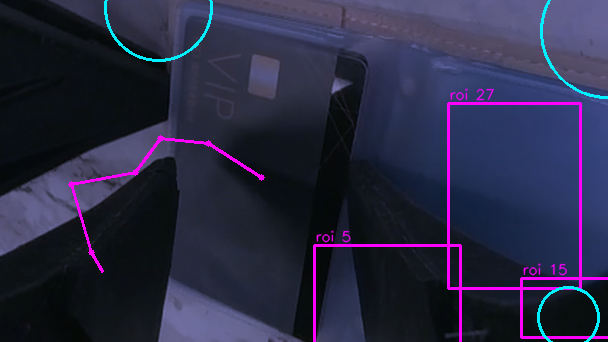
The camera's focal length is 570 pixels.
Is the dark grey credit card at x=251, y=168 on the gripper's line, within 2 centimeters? Yes
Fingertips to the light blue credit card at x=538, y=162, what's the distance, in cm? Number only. 6.8
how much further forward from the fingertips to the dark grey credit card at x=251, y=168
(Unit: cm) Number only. 0.7
